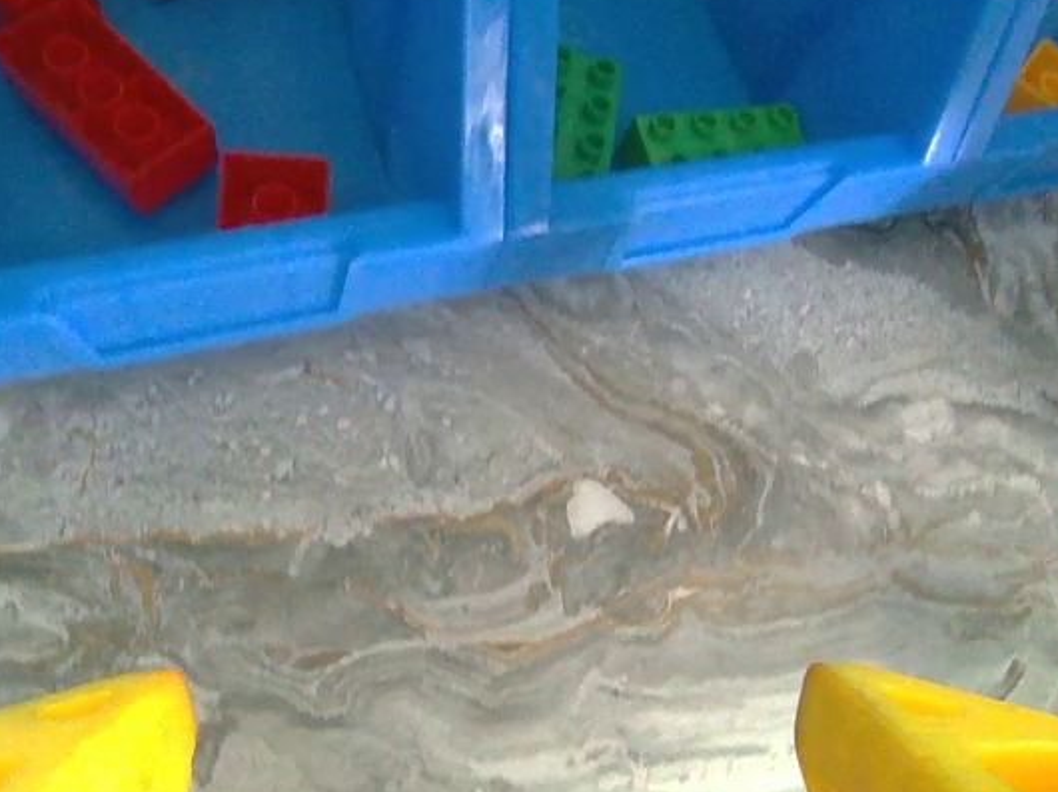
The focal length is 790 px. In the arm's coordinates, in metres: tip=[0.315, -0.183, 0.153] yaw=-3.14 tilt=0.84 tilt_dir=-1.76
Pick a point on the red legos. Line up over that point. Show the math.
Red legos: pixel (102, 94)
Where the gripper would land: (394, 718)
Error right in the image ≈ -0.098 m
Error up in the image ≈ 0.176 m
Image right, in the arm's axes = (cos(yaw), sin(yaw)) = (cos(-3.14), sin(-3.14)) = (-1.000, -0.002)
Image up, in the arm's axes = (-sin(yaw), cos(yaw)) = (0.002, -1.000)
Move = error right × image right + error up × image up = -0.098 × (-1.000, -0.002) + 0.176 × (0.002, -1.000) = (0.098, -0.176) m
Goal = tip + move = (0.315, -0.183) + (0.098, -0.176) = (0.413, -0.359) m
Distance to move = √(0.098² + (-0.176)²) = 0.201 m
Lined up to begin with (within 0.02 m)? 0.201 ≥ 0.02, so no
